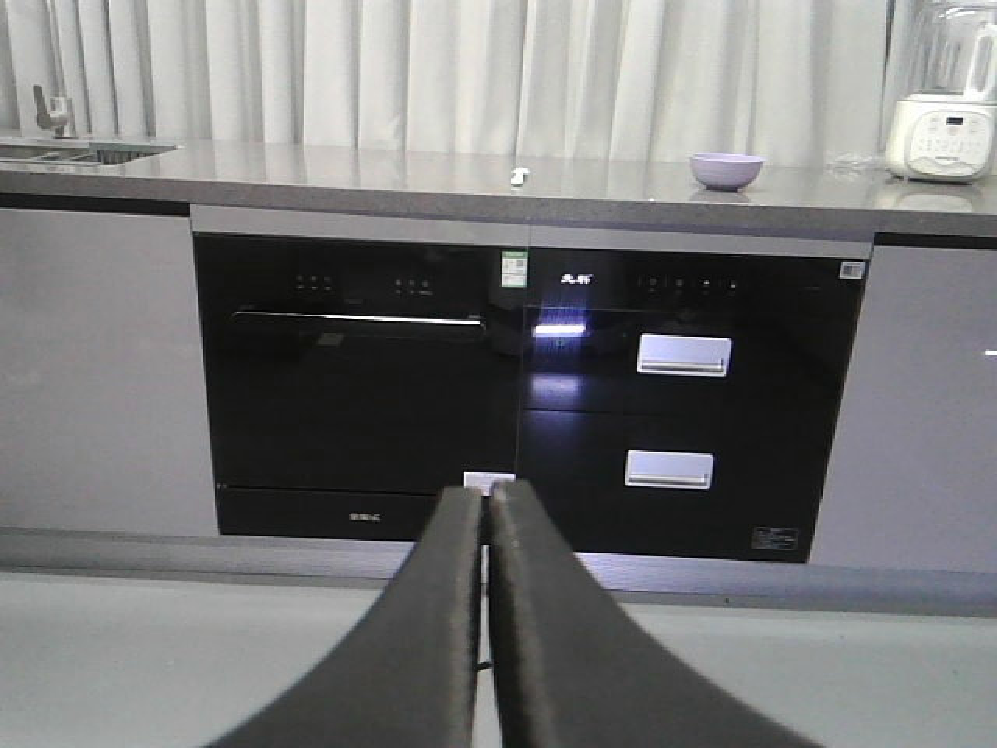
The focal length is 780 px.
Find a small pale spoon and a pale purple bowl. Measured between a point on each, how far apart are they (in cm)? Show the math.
Small pale spoon: at (517, 175), depth ~ 147.4 cm
Pale purple bowl: at (728, 170), depth ~ 138.4 cm
Gap in the image plane ~ 36.8 cm
Depth gap = 147.4 - 138.4 = 9.0 cm
Straight-line distance = sqrt(gap in the image plane**2 + depth gap**2) = sqrt(36.8**2 + 9.0**2) = 37.9 cm
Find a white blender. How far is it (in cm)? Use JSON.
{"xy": [943, 127], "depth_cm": 160.0}
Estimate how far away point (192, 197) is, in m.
1.326
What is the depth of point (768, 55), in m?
1.824
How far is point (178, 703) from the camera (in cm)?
128.2
